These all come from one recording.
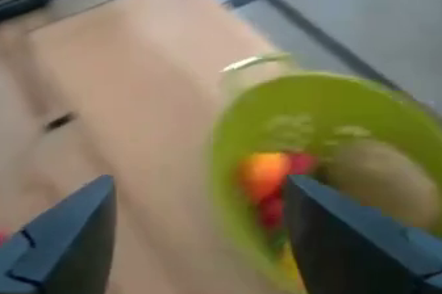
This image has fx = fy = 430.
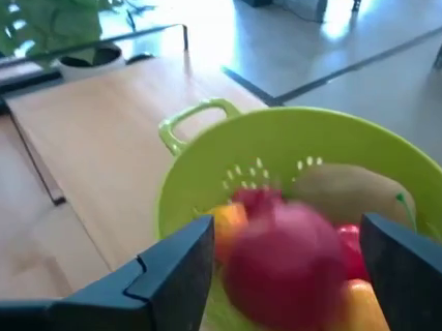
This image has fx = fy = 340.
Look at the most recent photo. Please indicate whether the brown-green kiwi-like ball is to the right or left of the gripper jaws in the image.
Right.
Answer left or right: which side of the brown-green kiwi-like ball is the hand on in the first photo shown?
Left.
